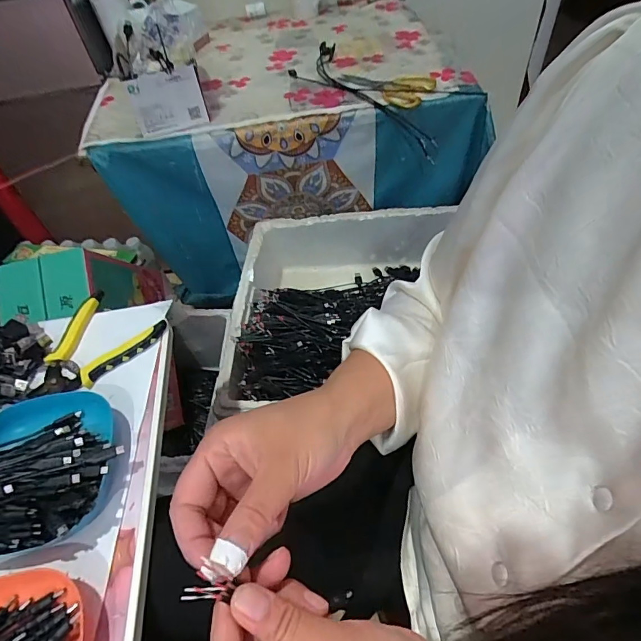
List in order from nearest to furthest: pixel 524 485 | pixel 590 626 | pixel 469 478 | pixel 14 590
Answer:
pixel 590 626
pixel 524 485
pixel 469 478
pixel 14 590

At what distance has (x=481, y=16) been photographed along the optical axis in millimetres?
1235

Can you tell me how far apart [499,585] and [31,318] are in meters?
0.729

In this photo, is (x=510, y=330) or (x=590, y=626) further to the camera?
(x=510, y=330)

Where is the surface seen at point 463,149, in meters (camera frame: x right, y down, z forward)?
(0.283, -0.338, 0.842)

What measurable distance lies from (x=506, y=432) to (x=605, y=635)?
9.6cm

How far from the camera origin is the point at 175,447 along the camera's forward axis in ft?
2.990

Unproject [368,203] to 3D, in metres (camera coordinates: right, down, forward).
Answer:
(0.103, -0.251, 0.912)

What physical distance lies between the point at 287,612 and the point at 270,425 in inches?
3.68

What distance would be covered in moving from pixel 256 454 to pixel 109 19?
105.8 centimetres

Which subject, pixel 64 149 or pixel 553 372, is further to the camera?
pixel 64 149

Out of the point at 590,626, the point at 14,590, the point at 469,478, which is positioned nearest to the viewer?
the point at 590,626

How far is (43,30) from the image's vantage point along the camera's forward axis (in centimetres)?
75.0

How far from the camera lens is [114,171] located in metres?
0.744

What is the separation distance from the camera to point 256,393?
71.5 cm

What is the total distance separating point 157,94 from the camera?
692 millimetres

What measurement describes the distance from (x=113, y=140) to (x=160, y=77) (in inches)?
5.39

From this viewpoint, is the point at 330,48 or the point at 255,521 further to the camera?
the point at 330,48

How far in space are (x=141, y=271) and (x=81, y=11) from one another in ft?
1.745

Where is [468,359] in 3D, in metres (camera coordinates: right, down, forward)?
(0.098, 0.026, 0.282)

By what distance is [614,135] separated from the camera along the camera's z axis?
0.202 meters

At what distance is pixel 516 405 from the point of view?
0.245 metres

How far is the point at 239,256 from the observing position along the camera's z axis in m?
0.984
